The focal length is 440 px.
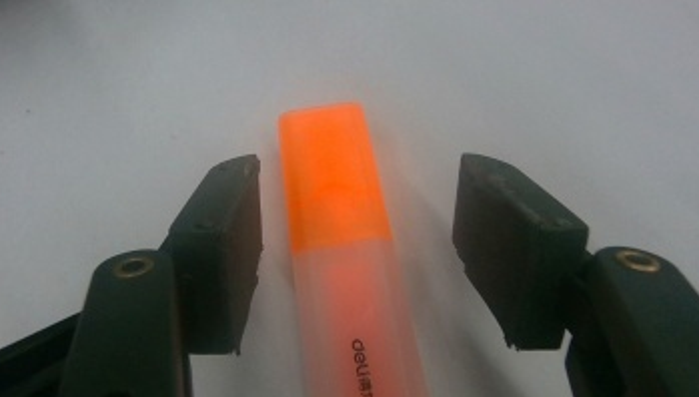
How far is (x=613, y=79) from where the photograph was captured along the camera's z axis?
5.44 inches

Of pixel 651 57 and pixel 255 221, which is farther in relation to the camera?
pixel 651 57

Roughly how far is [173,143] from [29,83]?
0.061 metres

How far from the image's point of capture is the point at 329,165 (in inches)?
4.31

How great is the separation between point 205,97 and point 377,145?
58 mm

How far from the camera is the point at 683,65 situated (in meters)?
0.140

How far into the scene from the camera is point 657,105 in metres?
0.134

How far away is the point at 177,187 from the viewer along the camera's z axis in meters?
0.124

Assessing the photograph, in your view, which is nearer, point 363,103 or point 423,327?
point 423,327

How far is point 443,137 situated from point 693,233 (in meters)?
0.068

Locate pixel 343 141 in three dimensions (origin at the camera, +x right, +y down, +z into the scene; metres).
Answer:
(-0.002, -0.015, 0.113)

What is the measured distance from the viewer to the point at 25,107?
0.138 meters

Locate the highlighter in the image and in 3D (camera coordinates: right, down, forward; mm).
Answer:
(345,253), at (-1, 13, 100)

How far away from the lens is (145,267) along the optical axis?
0.066 m

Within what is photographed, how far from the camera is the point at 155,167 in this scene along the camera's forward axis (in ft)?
0.417

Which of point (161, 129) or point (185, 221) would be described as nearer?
point (185, 221)

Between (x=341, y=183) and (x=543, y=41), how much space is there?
90mm

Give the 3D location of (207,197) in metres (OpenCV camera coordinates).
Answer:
(-0.027, 0.000, 0.080)
